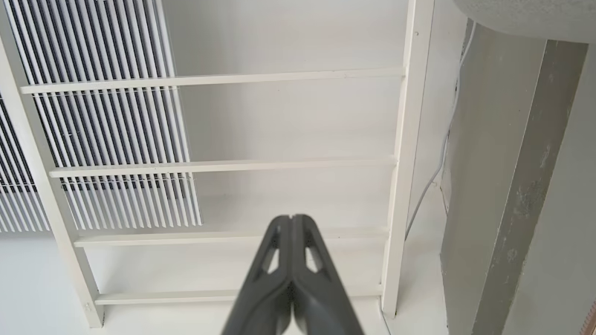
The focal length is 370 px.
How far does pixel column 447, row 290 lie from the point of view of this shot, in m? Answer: Depth: 0.981m.
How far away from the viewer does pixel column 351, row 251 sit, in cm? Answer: It's about 103.9cm away.
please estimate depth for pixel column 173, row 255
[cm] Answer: That's 110.3cm.
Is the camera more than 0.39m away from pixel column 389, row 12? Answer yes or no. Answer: Yes
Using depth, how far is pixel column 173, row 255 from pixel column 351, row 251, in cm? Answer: About 54.7cm, straight-line.
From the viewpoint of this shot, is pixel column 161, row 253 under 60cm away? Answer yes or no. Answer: No
